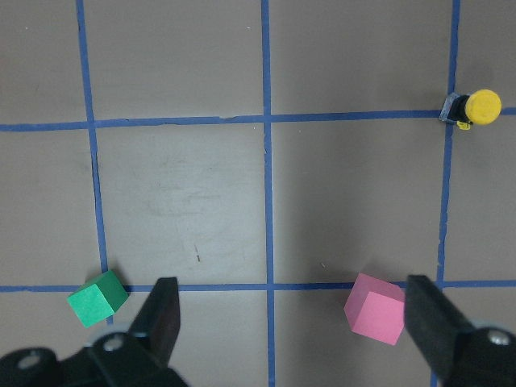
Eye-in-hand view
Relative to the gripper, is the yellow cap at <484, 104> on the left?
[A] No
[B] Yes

[A] No

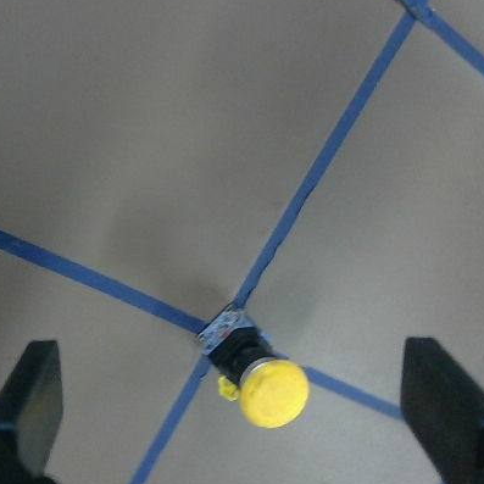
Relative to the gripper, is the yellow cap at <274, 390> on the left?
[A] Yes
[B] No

[B] No

